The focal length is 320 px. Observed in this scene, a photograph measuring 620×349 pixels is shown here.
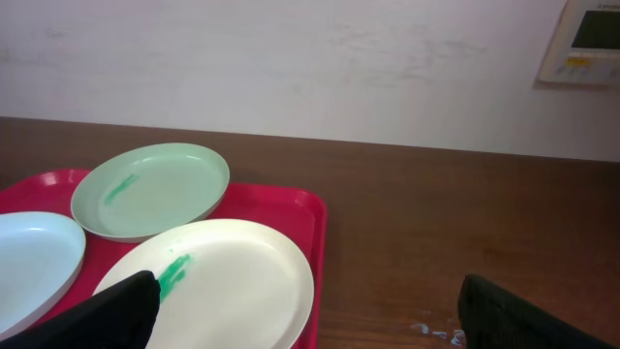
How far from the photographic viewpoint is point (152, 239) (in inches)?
12.59

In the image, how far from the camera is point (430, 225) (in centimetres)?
40.0

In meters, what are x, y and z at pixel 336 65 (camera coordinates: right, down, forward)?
(0.052, -0.191, 0.556)

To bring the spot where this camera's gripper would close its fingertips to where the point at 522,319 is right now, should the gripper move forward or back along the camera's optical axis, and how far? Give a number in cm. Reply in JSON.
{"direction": "back", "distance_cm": 2.7}

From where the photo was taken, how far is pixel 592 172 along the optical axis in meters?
0.56

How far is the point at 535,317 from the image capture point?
66mm

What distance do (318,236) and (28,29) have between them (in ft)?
2.16

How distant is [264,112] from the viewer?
61.2cm

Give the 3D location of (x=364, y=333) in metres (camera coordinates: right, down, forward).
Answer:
(0.049, 0.137, 0.266)

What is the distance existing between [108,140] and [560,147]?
0.86 metres

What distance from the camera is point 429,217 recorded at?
0.41 metres

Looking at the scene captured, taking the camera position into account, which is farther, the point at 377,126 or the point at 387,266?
the point at 377,126

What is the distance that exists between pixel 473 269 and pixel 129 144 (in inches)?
22.75

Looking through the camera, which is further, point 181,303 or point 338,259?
point 338,259

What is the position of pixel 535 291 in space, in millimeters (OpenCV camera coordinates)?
(228, 118, 312)

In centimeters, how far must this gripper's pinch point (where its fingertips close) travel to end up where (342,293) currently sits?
22.6

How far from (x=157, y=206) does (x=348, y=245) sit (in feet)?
0.80

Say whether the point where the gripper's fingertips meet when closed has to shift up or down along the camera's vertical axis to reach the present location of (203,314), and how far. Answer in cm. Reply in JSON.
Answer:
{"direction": "down", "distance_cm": 8.8}

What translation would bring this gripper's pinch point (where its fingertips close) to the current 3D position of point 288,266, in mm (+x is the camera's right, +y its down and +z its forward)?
(-19, 59, 223)

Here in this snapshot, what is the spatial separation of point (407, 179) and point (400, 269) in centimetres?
20.3

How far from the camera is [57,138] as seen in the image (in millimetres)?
585

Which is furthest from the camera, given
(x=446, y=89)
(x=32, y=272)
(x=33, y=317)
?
(x=446, y=89)

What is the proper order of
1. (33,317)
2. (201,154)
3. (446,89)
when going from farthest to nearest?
(446,89) > (201,154) > (33,317)

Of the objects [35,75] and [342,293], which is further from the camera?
[35,75]

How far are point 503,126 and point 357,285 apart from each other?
462mm

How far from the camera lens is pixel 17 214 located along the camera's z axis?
351 millimetres

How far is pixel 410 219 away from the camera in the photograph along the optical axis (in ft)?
1.34
